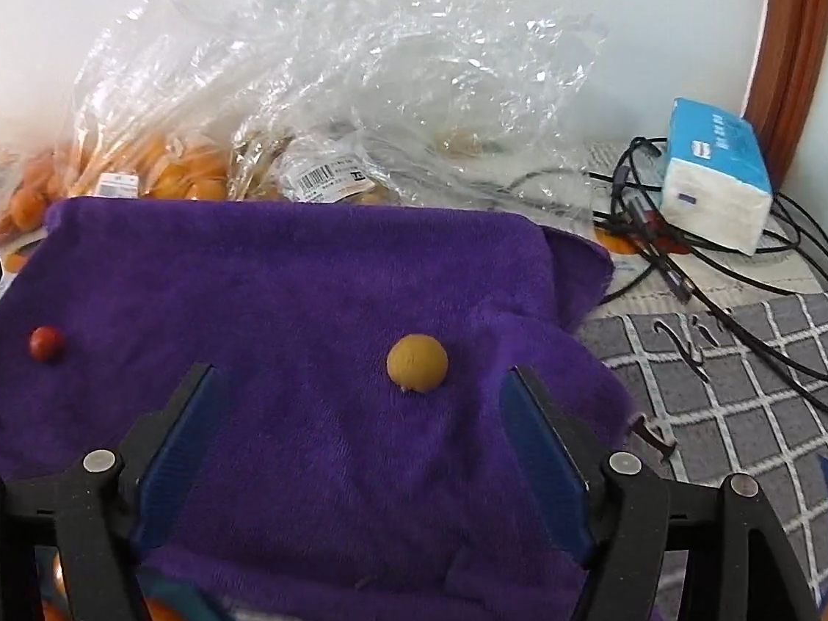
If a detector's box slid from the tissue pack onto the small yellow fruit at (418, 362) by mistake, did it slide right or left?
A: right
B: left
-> B
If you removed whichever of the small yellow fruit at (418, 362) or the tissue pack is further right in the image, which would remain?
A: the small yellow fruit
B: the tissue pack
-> A
